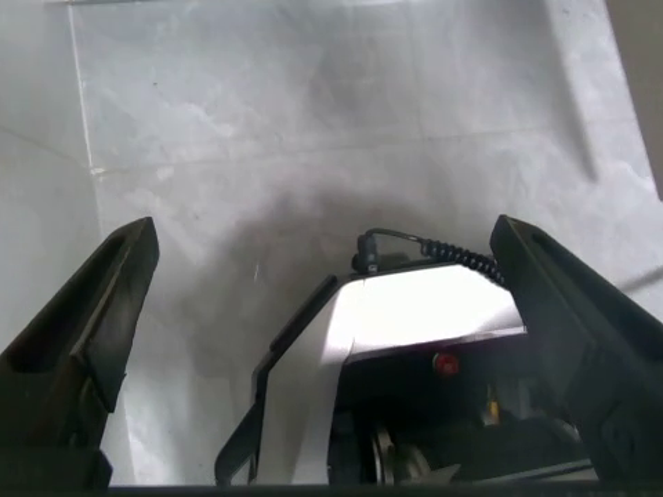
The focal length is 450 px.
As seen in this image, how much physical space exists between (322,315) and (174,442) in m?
0.428

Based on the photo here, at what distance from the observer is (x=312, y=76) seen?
0.729 metres

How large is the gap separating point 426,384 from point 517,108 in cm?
52.8

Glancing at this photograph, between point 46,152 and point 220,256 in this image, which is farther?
point 220,256

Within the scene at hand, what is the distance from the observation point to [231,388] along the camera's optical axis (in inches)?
29.71

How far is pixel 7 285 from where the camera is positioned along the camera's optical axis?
407mm

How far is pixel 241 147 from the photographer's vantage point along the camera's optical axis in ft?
2.343

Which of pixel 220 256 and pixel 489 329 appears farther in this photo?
pixel 220 256

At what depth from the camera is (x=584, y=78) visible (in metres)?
0.834

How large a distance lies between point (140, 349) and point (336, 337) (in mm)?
379

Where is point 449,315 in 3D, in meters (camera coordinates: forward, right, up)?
(0.539, 0.137, -0.078)

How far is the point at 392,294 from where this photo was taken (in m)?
0.526

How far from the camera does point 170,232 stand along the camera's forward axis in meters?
0.704

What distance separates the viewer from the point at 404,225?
2.565 feet

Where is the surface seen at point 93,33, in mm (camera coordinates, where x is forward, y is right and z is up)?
(651, -358, 323)

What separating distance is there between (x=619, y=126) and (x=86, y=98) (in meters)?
0.914

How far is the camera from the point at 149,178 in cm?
68.9

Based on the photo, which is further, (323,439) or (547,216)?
(547,216)

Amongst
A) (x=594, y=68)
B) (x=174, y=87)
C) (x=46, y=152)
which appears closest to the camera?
(x=46, y=152)

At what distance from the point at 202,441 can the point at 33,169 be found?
1.697 ft

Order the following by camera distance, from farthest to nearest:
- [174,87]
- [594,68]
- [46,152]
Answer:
[594,68] > [174,87] > [46,152]

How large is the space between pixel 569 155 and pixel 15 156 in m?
0.853

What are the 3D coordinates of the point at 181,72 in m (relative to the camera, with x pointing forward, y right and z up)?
(0.685, -0.232, 0.273)
